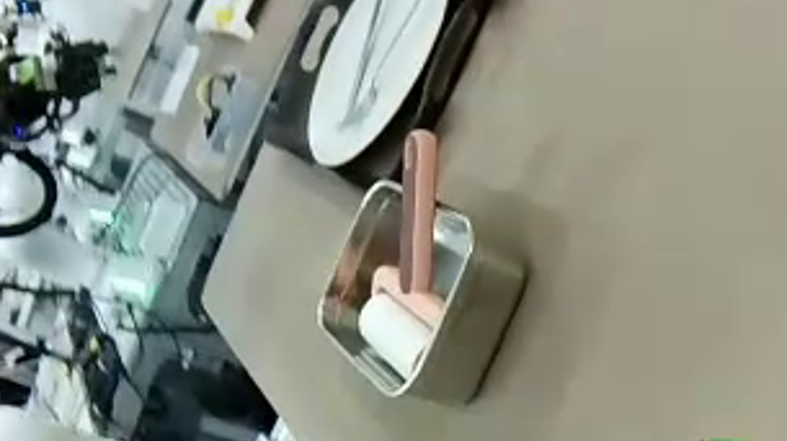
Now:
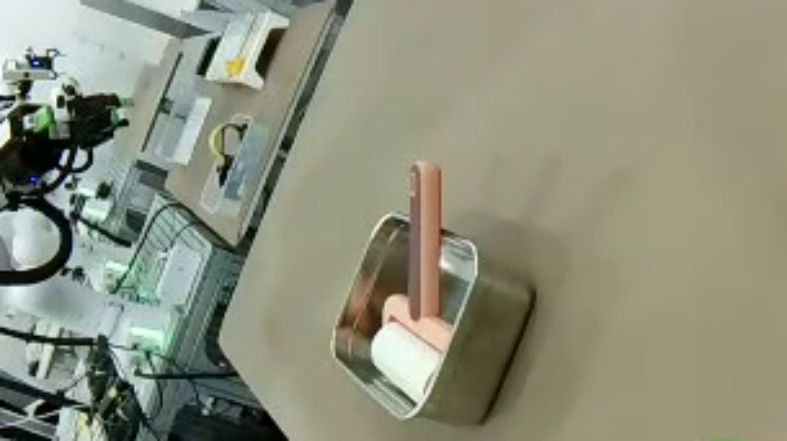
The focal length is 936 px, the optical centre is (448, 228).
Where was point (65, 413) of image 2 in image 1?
[45, 364]
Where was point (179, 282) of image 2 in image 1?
[163, 234]
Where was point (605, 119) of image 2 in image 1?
[607, 96]
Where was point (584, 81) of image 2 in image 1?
[586, 55]
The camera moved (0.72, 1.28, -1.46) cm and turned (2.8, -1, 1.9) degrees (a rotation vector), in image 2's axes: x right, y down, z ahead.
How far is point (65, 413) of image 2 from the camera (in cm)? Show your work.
Same point in image 1: (45, 364)
Lens distortion: too large to triangulate
Depth by eye ≈ 284.8 cm
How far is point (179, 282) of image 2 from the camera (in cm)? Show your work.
Same point in image 1: (163, 234)
Lens distortion: too large to triangulate
Depth by eye ≈ 211.6 cm
